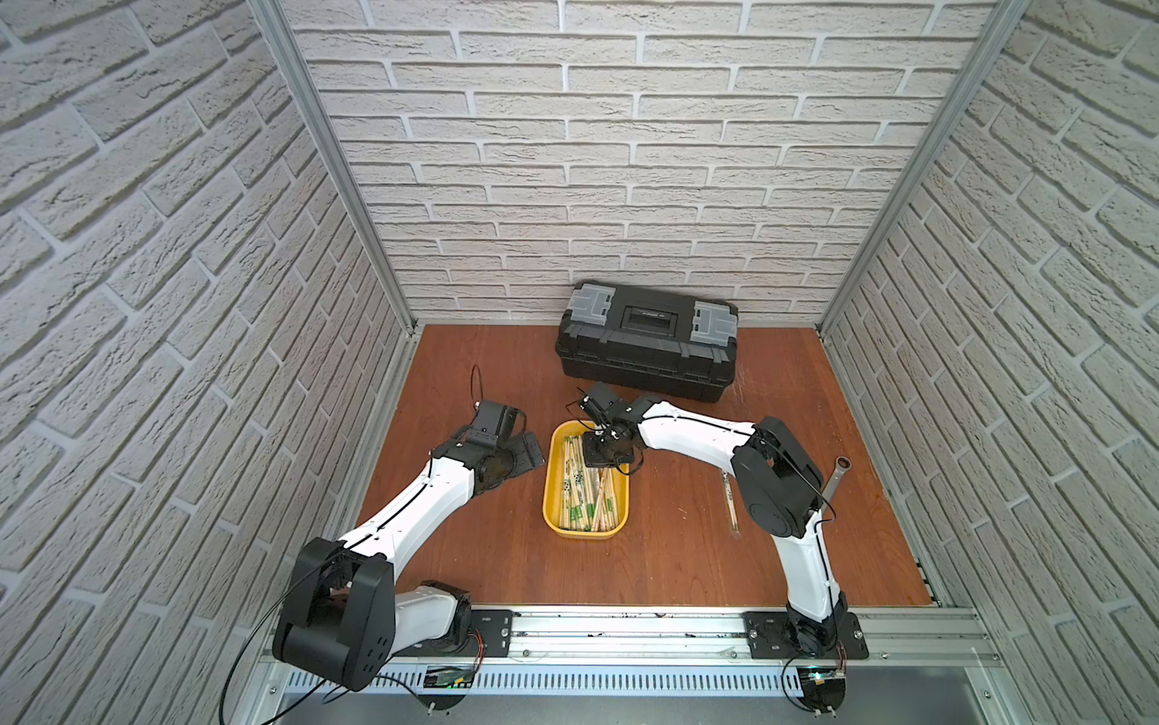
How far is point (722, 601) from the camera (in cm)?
79.7
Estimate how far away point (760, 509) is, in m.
0.55
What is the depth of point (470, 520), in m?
0.88
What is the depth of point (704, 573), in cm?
83.0
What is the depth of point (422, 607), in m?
0.57
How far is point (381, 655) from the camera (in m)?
0.44
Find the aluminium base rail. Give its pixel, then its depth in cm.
(465, 667), 74.2 cm
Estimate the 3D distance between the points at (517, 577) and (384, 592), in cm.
44.0
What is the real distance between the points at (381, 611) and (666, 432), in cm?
40.7
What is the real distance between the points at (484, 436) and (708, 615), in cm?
52.1
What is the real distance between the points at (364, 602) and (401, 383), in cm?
78.6
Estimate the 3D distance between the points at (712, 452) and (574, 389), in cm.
55.1
